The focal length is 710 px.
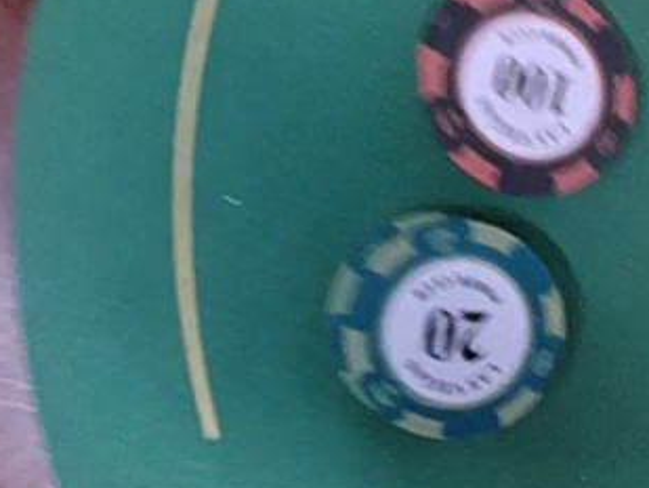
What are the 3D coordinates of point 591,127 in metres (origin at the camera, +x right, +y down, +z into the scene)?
(0.048, -0.021, 0.122)

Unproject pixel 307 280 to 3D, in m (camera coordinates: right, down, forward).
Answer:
(-0.003, 0.007, 0.134)

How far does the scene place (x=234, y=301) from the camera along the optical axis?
0.442ft

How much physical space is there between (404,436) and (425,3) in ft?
0.28

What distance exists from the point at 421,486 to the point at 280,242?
0.183ft

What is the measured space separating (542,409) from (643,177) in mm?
51

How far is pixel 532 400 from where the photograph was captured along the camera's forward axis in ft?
0.41

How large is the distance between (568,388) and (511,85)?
61 mm

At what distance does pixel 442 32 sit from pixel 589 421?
8.2cm

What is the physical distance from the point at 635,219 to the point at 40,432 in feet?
0.42

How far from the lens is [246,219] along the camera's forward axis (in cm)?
13.4

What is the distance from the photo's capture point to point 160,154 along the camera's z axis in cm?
13.3

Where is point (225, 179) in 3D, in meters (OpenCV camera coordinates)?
(-0.019, -0.012, 0.133)

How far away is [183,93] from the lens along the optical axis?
0.13 meters

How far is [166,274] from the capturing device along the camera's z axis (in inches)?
5.30

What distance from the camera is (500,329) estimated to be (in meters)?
0.12

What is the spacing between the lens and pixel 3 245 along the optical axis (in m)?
0.14

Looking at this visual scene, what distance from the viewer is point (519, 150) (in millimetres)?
122
